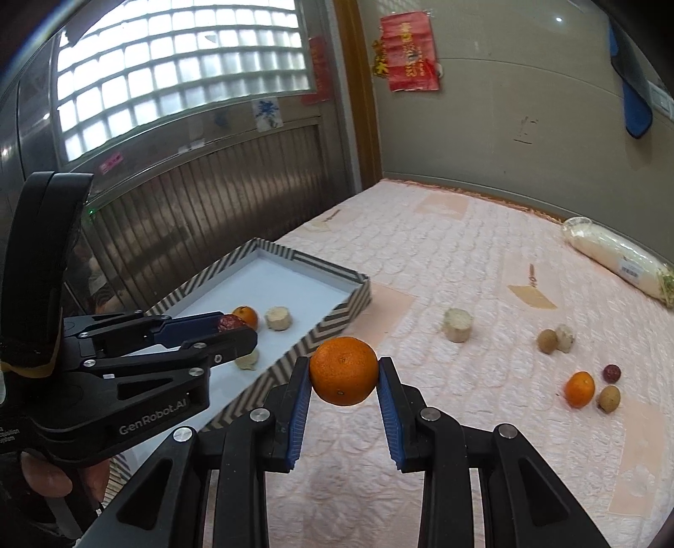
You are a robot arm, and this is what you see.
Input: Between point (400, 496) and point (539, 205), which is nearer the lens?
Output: point (400, 496)
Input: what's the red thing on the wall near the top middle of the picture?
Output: It's a red hanging decoration with gold-coloured markings.
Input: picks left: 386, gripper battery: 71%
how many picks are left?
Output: There are 386 picks left.
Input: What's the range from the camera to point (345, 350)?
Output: ~11.1 cm
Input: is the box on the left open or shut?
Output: open, no lid on
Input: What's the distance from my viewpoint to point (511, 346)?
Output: ~22.3 cm
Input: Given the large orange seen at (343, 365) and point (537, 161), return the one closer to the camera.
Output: the large orange seen at (343, 365)
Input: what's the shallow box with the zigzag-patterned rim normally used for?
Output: It's normally used for holding or storing small items.
